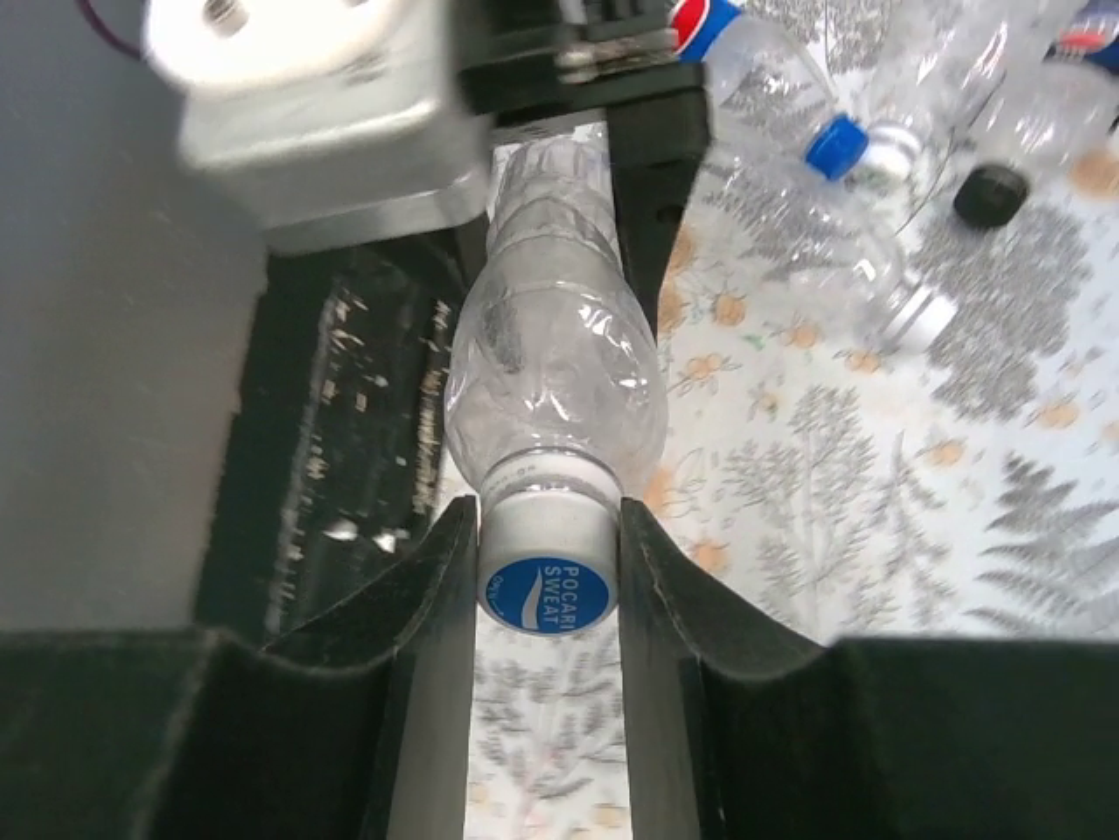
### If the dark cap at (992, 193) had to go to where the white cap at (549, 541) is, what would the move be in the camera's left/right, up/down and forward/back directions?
left by 22.1 cm, down by 14.0 cm, back by 21.6 cm

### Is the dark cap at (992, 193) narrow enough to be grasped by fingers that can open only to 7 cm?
yep

